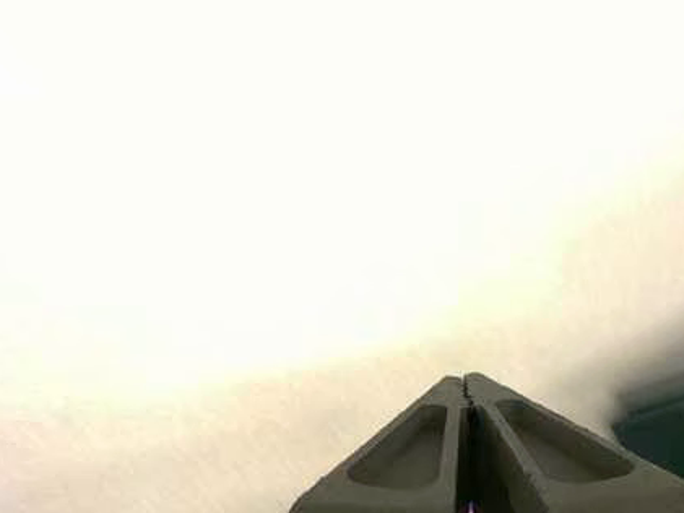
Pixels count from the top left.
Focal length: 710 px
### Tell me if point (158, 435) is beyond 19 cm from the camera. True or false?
true

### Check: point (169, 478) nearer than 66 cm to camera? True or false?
true

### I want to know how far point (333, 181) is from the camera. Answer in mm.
378 mm

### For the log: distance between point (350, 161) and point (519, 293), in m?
0.114 m

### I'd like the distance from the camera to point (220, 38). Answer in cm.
40.8 cm

